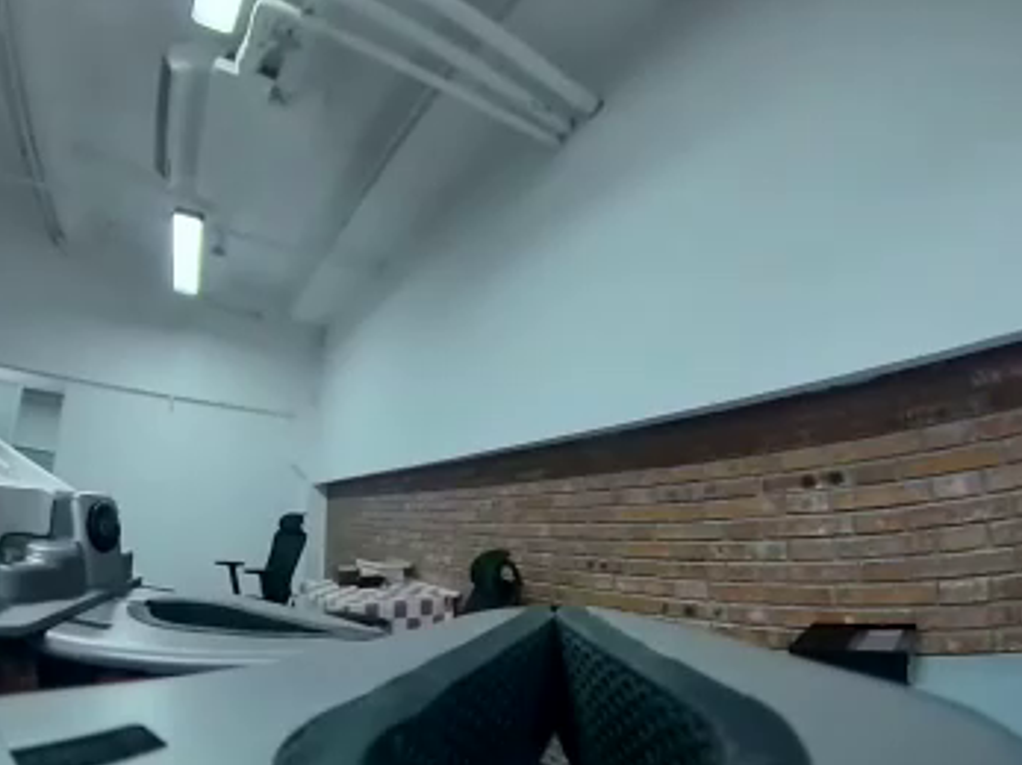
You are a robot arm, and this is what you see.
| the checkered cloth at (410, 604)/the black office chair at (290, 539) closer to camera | the checkered cloth |
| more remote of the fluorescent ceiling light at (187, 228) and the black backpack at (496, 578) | the fluorescent ceiling light |
